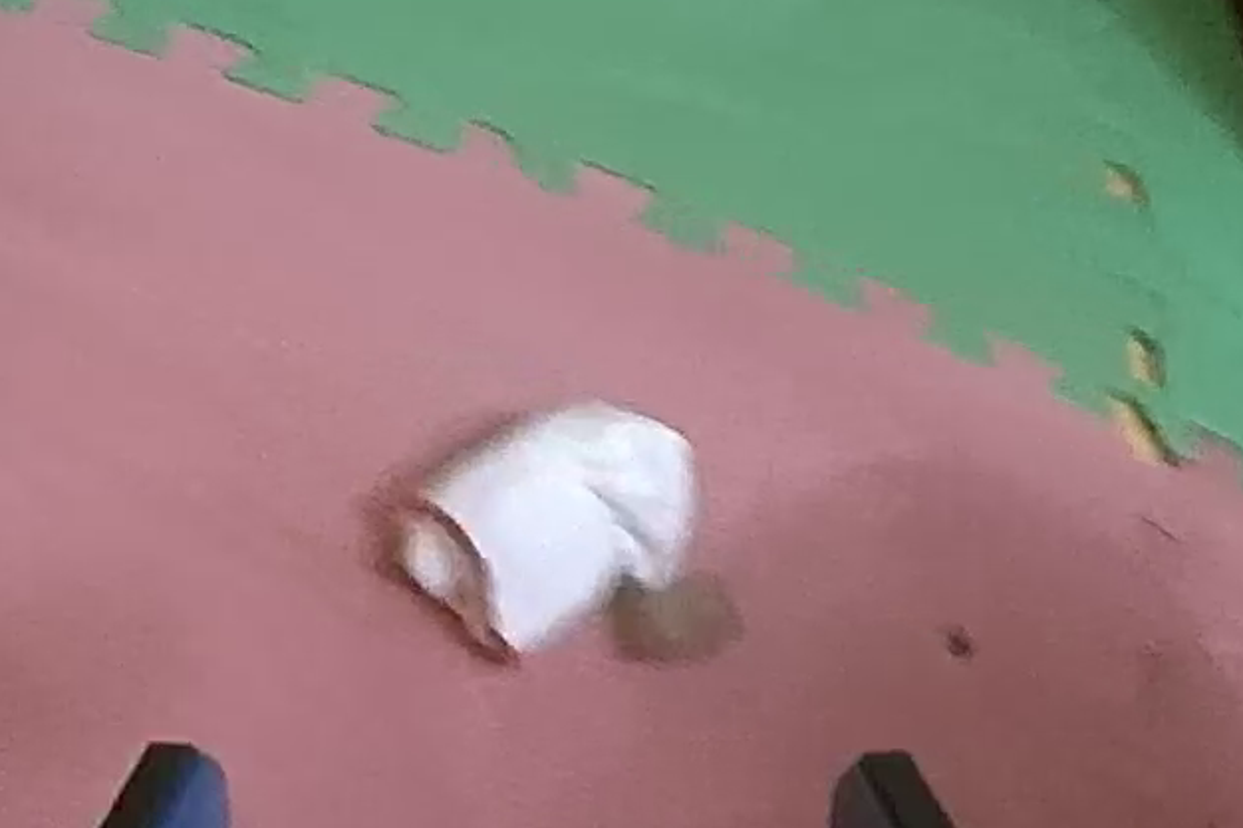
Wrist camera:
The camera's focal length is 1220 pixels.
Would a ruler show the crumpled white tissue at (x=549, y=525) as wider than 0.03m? yes
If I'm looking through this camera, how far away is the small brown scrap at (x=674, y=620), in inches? around 13.1in
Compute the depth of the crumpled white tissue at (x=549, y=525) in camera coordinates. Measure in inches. around 12.4in
